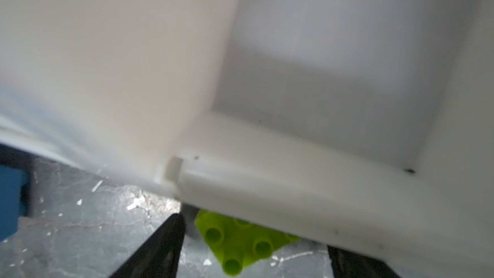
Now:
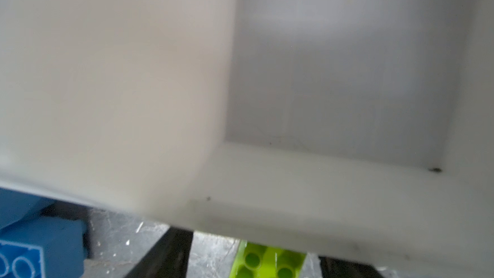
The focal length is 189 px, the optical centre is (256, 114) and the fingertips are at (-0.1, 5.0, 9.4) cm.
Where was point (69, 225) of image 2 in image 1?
[5, 172]
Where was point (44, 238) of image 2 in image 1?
out of view
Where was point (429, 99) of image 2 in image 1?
[418, 101]
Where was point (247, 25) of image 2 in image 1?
out of view
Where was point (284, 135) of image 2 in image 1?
[274, 115]
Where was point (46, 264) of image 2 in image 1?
out of view
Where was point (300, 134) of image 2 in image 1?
[292, 115]
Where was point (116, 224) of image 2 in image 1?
[67, 179]
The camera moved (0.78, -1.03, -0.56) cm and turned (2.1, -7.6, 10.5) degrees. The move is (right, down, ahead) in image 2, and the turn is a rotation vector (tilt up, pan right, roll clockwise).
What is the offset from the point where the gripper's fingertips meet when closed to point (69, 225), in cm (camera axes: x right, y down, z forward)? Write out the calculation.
Match in image 1: (5, 172)
Lens distortion: small, but non-square pixels can throw off triangulation
Estimated depth ~ 10.6 cm
Right of the camera ~ -10.5 cm
Down from the camera ~ 5.9 cm
Offset = (right, down, depth) - fingertips = (-10.5, 5.9, 10.6) - (-0.1, 5.0, 9.4) = (-10.4, 0.9, 1.2) cm
Is that point where the fingertips would close? no
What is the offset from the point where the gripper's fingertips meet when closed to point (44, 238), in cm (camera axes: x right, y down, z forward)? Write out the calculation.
Match in image 1: out of view, so can't triangulate
Estimated depth ~ 9.6 cm
Right of the camera ~ -10.7 cm
Down from the camera ~ 5.9 cm
Offset = (right, down, depth) - fingertips = (-10.7, 5.9, 9.6) - (-0.1, 5.0, 9.4) = (-10.6, 0.9, 0.2) cm
Is that point where the fingertips would close? no
